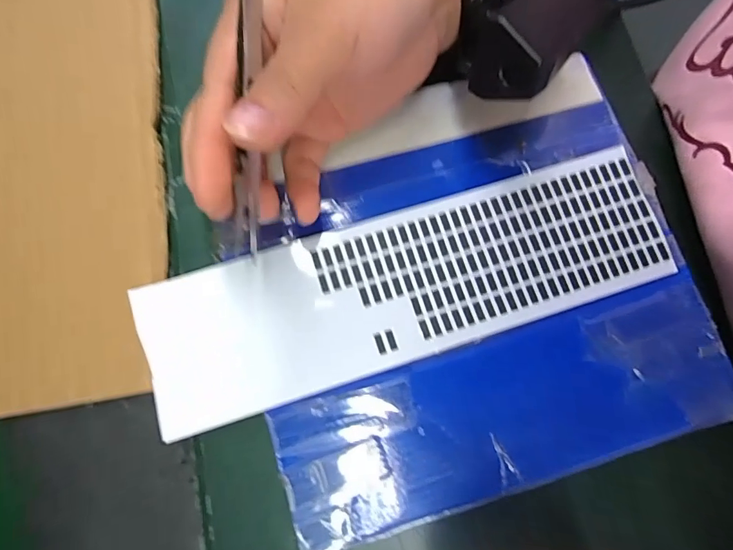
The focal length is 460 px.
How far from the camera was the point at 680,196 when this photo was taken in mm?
222

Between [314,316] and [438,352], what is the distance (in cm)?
5.6

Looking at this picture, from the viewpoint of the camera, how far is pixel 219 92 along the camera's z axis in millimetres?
158

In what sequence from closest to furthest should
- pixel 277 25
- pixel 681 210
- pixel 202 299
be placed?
pixel 277 25
pixel 202 299
pixel 681 210

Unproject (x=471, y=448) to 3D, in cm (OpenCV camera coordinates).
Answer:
(4.4, 7.3, 19.2)

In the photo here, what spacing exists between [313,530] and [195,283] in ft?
0.369

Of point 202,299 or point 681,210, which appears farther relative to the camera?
point 681,210

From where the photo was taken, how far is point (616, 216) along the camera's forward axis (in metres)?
0.215

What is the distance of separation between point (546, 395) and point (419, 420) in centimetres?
5.7

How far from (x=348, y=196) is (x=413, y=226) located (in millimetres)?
33

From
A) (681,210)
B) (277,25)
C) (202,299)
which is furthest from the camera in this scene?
(681,210)

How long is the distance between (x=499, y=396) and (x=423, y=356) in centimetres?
3.8

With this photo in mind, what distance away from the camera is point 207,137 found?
0.519 ft

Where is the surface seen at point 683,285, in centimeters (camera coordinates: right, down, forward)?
(14.7, 0.5, 21.2)

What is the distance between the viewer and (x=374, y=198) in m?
0.213

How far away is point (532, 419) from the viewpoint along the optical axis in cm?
19.7

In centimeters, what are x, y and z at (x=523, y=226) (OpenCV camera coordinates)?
(7.3, -2.3, 21.2)

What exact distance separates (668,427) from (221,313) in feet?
0.652

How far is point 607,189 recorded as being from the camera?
21.8 cm

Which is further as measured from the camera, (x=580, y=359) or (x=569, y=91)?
(x=569, y=91)

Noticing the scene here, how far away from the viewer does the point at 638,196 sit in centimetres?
21.8

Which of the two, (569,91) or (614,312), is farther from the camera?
(569,91)

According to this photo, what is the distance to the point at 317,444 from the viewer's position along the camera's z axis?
18.7cm
